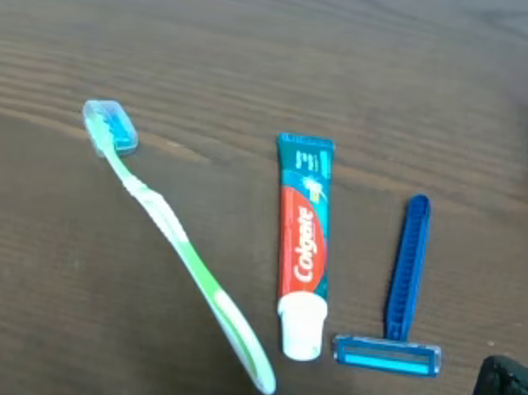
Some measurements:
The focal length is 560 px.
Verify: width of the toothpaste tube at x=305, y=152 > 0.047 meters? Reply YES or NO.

NO

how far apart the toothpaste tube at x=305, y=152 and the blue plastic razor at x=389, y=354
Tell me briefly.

About 0.123 meters apart.

